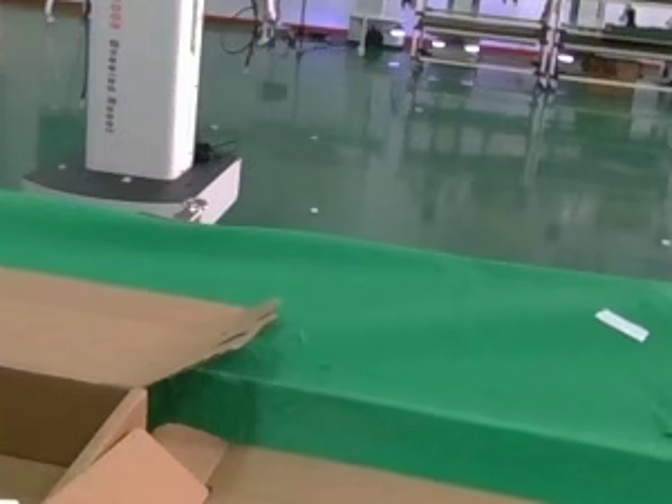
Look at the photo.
Between the spot at column 516, row 16 and the spot at column 655, row 417, what's closest to the camera?
1) the spot at column 655, row 417
2) the spot at column 516, row 16
1) the spot at column 655, row 417
The spot at column 57, row 256 vs the spot at column 588, row 79: is the first one nearer the camera?
1) No
2) Yes
2) Yes
Need to know if the spot at column 196, row 381 is further from the camera than the spot at column 648, row 256.
1) Yes
2) No
2) No
The spot at column 655, row 417 to the spot at column 648, row 256, how far?
1) 2.86 m
2) 1.46 m
1) 2.86 m
Guess how far the spot at column 364, row 66 is from the lens.
1) 3.60 m
2) 6.05 m
2) 6.05 m
what's the real distance the spot at column 57, row 256 to the spot at column 196, row 381
1) 0.27 m
2) 0.12 m
1) 0.27 m
